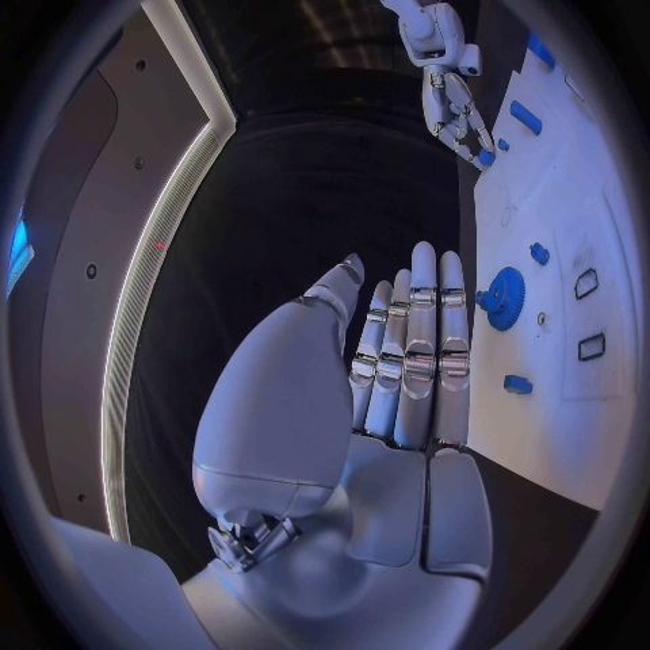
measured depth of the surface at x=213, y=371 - 68.4 cm
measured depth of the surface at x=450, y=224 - 58.4 cm
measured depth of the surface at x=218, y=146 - 100.5 cm
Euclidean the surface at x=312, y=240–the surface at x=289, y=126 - 72.6 cm
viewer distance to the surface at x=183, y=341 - 76.2 cm
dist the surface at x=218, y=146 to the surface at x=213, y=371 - 133.4 cm
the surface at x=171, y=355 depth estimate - 77.7 cm
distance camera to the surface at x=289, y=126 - 82.9 cm
